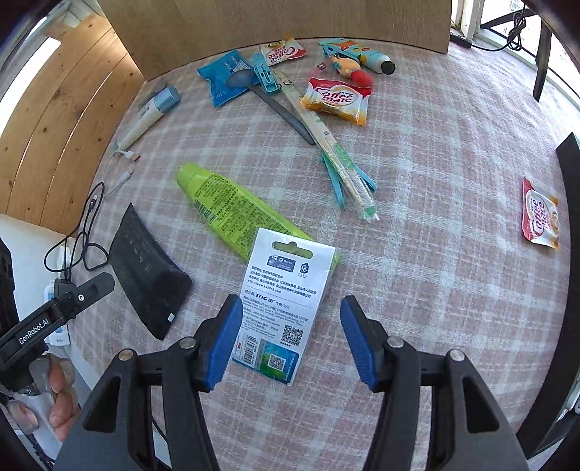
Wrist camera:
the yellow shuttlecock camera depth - not visible
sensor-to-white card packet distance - 141 mm
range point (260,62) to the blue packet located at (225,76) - 71 mm
